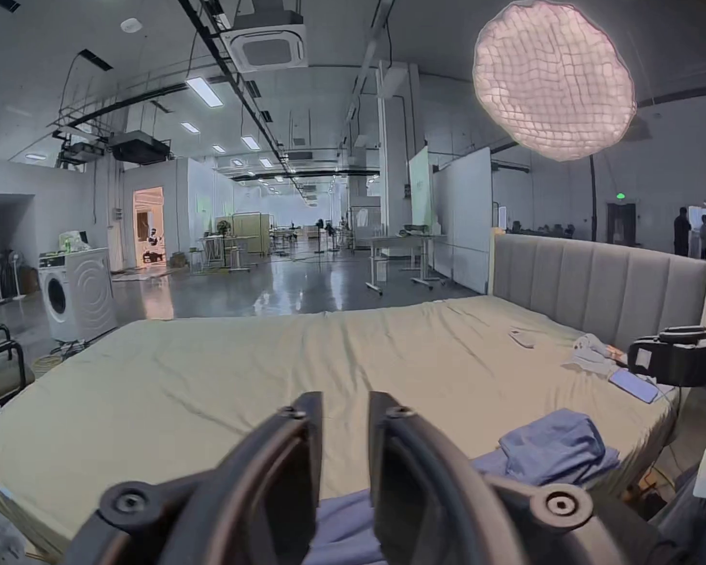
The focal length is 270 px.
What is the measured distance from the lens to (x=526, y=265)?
1140 mm

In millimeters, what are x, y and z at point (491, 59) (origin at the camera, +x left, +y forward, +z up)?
(-689, 939, 1085)

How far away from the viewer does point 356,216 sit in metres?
7.263

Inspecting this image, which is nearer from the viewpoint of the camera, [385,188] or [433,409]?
[433,409]

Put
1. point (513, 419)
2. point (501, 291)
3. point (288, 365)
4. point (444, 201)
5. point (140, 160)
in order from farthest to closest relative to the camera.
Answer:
1. point (140, 160)
2. point (444, 201)
3. point (501, 291)
4. point (288, 365)
5. point (513, 419)

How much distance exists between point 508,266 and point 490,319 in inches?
14.65

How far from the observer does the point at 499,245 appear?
133.9 centimetres

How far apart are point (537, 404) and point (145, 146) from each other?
25.802 feet

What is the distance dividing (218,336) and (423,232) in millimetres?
3539

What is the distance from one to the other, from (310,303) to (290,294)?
0.571 m

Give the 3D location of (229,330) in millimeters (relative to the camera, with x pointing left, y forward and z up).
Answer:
(509, 1055, -202)

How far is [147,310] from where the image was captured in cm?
296.4

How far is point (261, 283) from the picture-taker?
172.74 inches

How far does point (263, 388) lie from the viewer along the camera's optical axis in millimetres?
658

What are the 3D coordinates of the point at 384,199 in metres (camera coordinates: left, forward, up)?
(-0.759, 6.329, 1.979)

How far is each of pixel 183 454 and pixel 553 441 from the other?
706 millimetres

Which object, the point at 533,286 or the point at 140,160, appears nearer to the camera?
the point at 533,286

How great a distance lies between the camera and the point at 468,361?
0.770 metres

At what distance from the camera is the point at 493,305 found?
125.5 cm

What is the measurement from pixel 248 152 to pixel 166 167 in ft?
7.867

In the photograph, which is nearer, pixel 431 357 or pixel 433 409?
pixel 433 409

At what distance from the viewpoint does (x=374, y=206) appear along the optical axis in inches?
287.73

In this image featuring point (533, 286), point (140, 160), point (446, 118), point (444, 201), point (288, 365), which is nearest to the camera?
point (288, 365)
